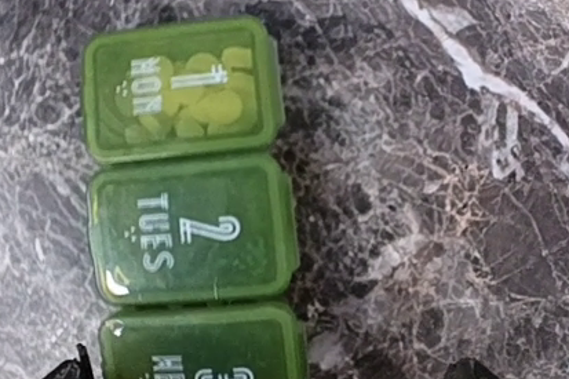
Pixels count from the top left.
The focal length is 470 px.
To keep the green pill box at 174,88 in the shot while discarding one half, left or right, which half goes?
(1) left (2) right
2
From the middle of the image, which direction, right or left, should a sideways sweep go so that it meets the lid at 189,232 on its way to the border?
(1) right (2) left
2
